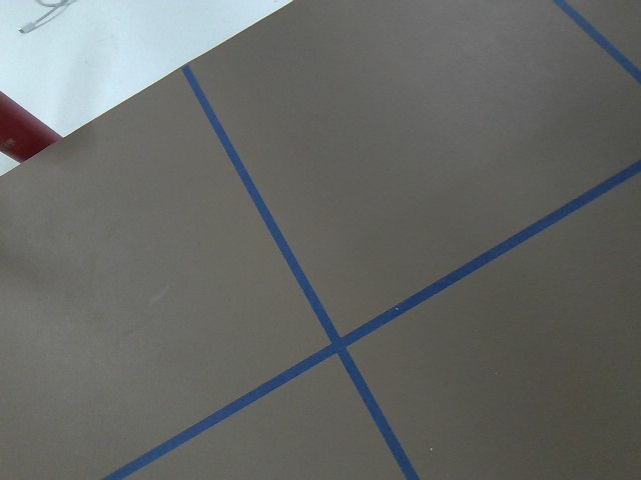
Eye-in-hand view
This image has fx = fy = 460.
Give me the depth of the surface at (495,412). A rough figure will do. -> I'd say 16 inches.
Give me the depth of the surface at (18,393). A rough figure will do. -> I'd say 19 inches.
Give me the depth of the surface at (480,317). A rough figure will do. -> I'd say 17 inches.
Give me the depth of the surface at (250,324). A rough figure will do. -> I'd say 19 inches.
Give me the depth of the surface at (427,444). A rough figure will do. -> I'd say 16 inches.
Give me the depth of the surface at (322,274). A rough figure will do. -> I'd say 19 inches.
